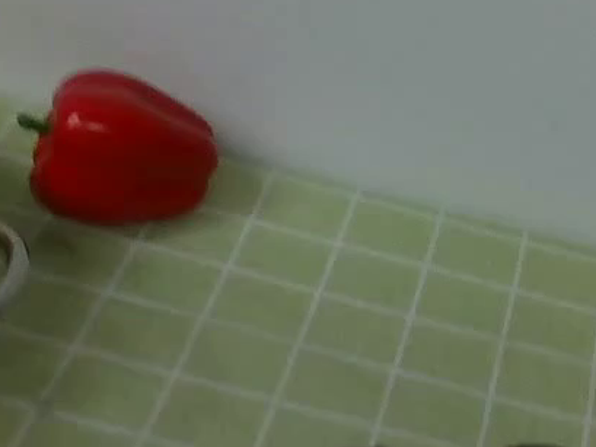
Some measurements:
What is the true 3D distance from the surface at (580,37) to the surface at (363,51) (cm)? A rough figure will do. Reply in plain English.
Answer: Going straight from the surface at (580,37) to the surface at (363,51) covers 11 centimetres.
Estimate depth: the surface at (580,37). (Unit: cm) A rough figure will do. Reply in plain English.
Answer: Seen from the camera, the surface at (580,37) lies at a depth of 64 centimetres.
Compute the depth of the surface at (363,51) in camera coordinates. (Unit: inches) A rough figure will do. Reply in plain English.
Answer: The surface at (363,51) has a depth from the camera of 27 inches.
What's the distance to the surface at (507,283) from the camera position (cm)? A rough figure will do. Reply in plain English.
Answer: The camera sees the surface at (507,283) at a depth of 69 centimetres.
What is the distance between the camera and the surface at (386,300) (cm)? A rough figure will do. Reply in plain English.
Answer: The camera is separated from the surface at (386,300) by 66 centimetres.
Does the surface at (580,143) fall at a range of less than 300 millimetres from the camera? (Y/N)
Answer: N
